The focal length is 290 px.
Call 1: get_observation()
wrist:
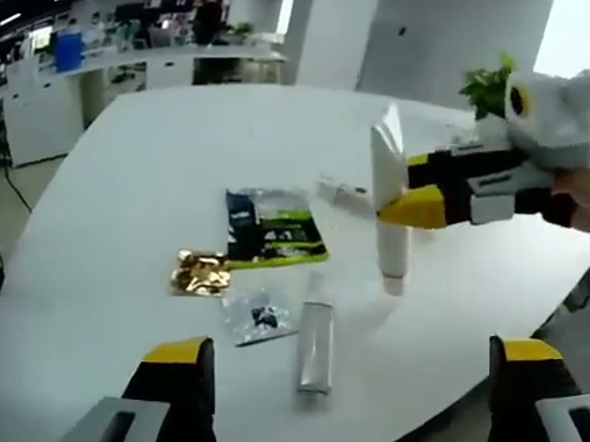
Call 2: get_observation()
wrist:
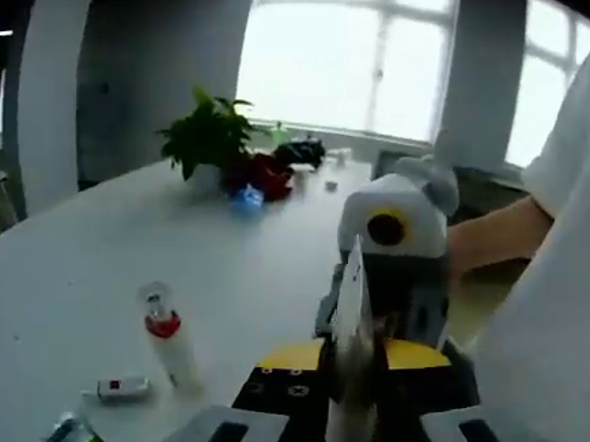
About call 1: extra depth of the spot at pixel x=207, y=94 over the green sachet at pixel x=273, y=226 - 51.7 centimetres.
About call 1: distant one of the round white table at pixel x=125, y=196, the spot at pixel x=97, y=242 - The round white table at pixel x=125, y=196.
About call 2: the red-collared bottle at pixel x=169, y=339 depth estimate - 28.6 centimetres.
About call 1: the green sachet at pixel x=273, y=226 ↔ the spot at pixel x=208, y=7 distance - 424.1 centimetres.
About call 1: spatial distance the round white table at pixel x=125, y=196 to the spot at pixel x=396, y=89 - 320.8 centimetres.
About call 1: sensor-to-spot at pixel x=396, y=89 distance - 288.5 centimetres.
